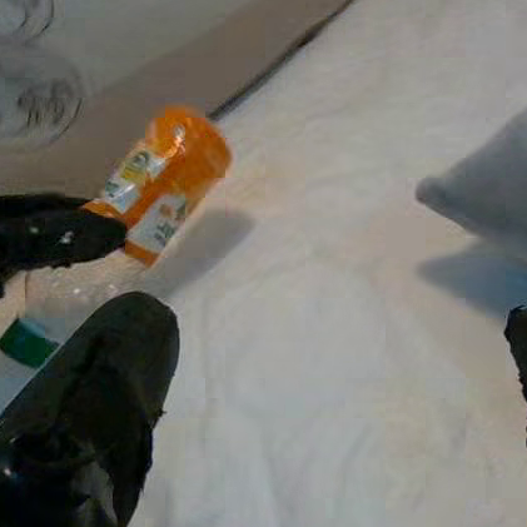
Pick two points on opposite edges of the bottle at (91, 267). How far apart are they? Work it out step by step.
Actual span ≈ 18.8 cm
Edge pixels: (17, 360), (208, 123)
Span in pixels = sqrt((208 - 17)^2 + (360 - 123)^2) = 304 px
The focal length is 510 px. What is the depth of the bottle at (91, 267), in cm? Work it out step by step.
Depth = focal length * actual span / span in pixels = 510 * 18.8 / 304 = 31.5 cm
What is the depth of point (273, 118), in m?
0.50
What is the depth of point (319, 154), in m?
0.43
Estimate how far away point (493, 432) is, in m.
0.23
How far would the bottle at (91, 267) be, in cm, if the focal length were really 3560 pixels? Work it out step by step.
Depth = focal length * actual span / span in pixels = 3560 * 18.8 / 304 = 220.2 cm
